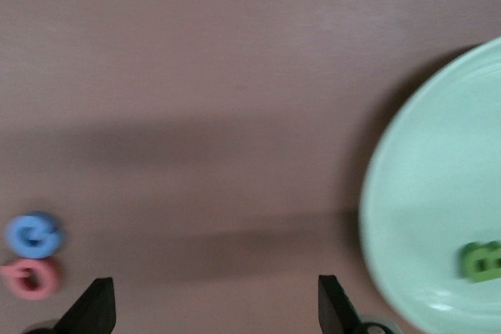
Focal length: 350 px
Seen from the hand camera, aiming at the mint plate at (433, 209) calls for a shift up.
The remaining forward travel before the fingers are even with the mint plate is 0.058 m.
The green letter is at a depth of 0.222 m.
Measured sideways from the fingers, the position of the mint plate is 0.137 m to the right.
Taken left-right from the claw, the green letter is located 0.175 m to the right.
